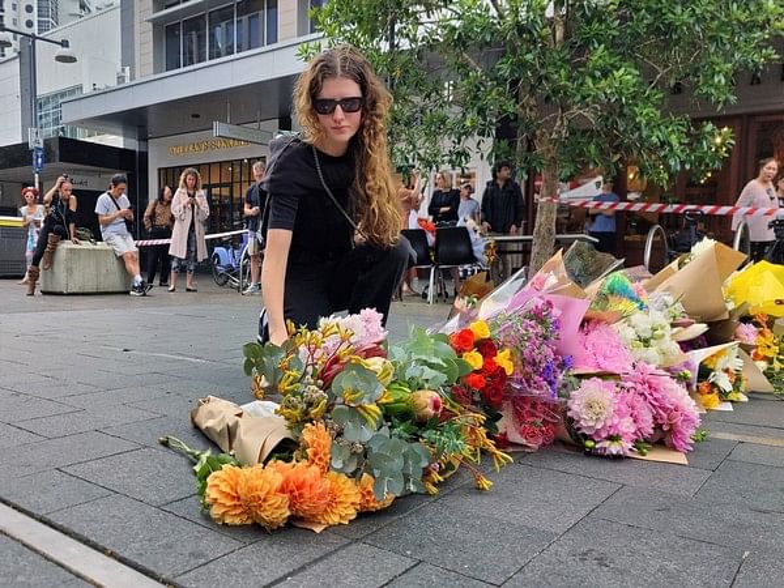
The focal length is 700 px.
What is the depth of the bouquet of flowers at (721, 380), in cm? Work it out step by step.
Edges: (724, 346), (724, 409)
Real size ≈ 33.1 cm
Size in pixels = 409 - 346 = 63 px
Depth = focal length · real size / size in pixels = 700 · 33.1 / 63 = 367.8 cm
